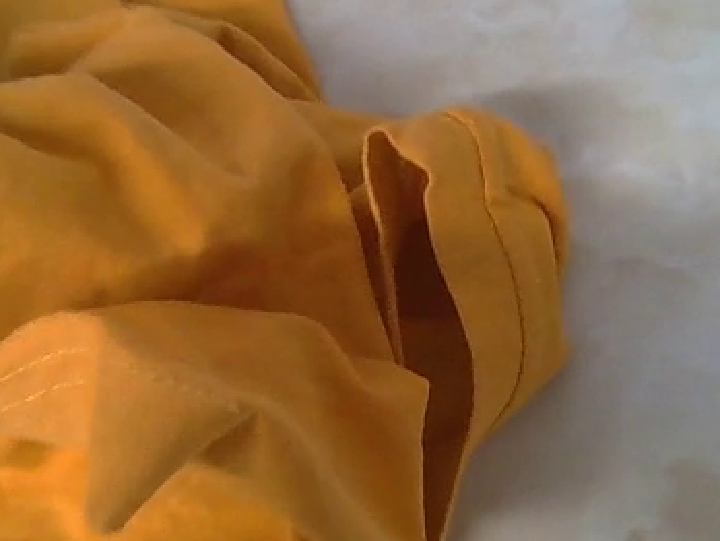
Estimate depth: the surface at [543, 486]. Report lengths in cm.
approx. 19.1 centimeters
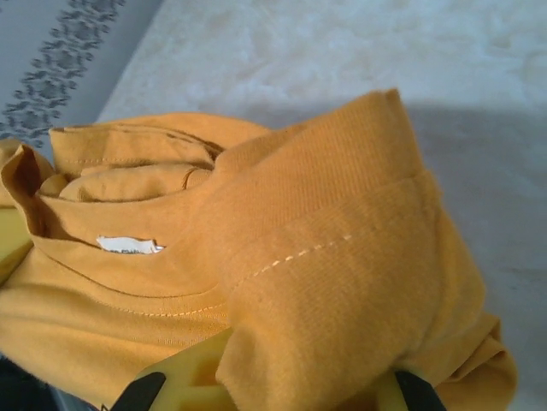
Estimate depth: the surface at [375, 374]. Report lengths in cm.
approx. 6.2 centimeters
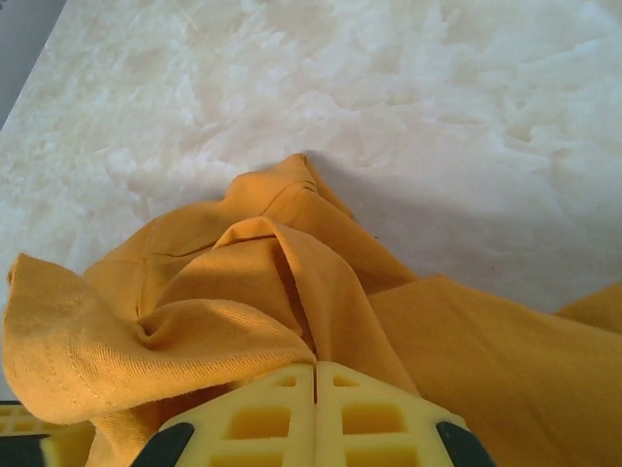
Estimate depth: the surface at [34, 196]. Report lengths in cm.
approx. 38.5 centimeters
